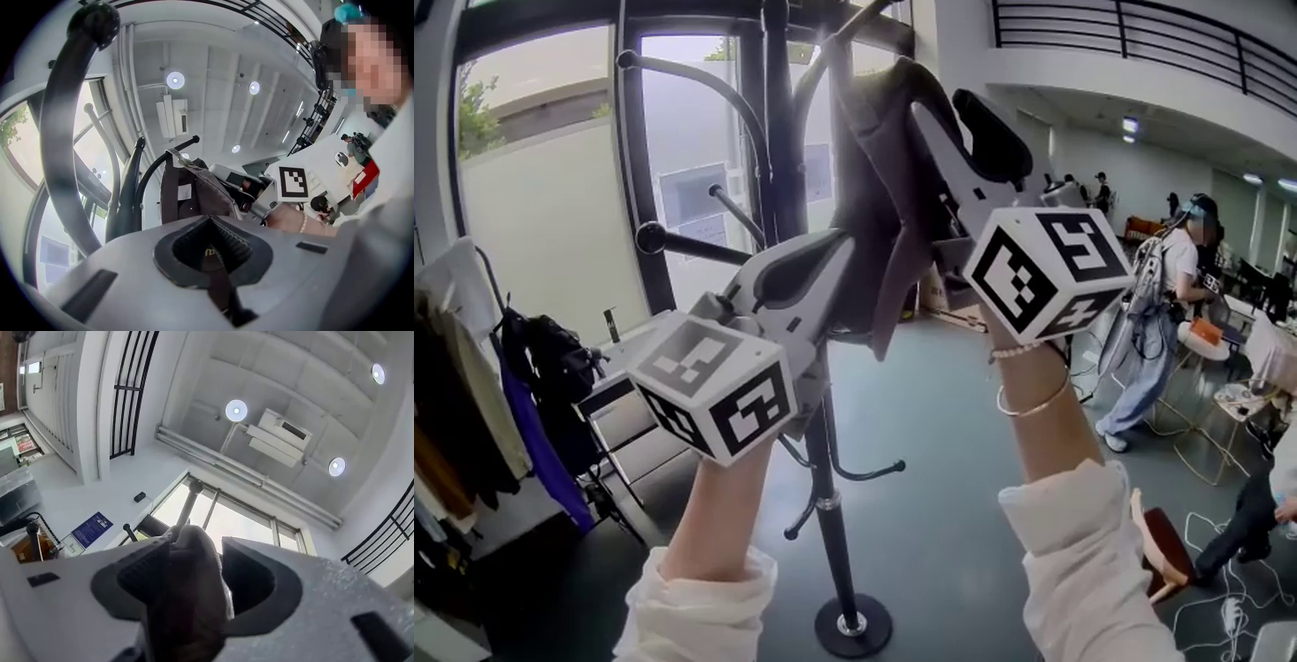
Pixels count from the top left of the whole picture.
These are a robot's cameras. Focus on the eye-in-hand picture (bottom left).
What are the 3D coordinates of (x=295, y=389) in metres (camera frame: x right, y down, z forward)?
(2.650, -2.916, 2.750)

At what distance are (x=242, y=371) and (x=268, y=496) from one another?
3.63 m

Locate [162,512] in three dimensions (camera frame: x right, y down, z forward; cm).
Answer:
(-77.2, 30.6, 231.7)

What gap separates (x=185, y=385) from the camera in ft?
9.03

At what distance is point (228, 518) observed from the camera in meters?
2.91

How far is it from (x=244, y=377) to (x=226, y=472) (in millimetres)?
2869

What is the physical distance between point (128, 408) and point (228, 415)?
2.15 metres

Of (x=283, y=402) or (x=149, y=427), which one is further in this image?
(x=283, y=402)

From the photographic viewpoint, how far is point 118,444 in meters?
2.06

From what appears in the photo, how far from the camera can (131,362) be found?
1.18 meters

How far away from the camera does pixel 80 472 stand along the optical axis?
4.730ft

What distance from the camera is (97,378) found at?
842mm

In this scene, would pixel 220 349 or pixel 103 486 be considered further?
pixel 220 349

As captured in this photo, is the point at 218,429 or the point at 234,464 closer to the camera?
the point at 234,464

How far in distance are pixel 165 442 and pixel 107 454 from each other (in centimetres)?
194.0

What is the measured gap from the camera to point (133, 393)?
1640 millimetres

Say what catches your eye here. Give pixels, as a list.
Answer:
- cap (187, 603)
- rack peg (190, 499)

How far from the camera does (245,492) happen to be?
326.8 cm
